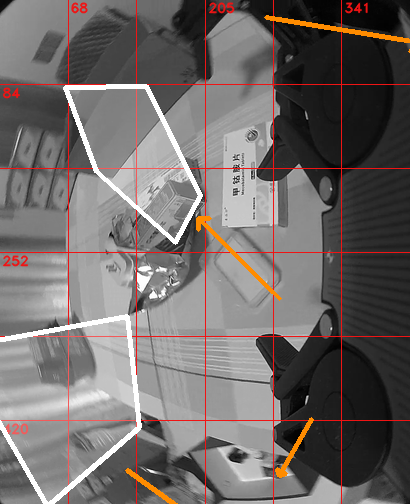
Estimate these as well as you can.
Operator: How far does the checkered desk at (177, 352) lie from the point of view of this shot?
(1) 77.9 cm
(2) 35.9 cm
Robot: 2
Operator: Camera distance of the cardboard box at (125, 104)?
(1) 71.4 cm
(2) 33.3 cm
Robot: 2
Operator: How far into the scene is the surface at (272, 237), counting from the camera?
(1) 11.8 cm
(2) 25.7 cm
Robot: 2
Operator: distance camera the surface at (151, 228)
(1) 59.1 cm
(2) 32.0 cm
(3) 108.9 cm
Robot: 2
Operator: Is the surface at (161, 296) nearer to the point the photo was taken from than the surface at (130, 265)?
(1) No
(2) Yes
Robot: 2
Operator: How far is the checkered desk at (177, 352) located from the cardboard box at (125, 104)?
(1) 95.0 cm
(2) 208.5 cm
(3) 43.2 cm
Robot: 3
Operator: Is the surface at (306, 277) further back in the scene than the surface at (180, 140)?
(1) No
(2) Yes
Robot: 1
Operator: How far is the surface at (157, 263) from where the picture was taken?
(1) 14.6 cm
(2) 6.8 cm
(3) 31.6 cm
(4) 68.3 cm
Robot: 3
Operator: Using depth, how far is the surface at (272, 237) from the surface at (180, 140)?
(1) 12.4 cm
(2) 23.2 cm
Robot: 2
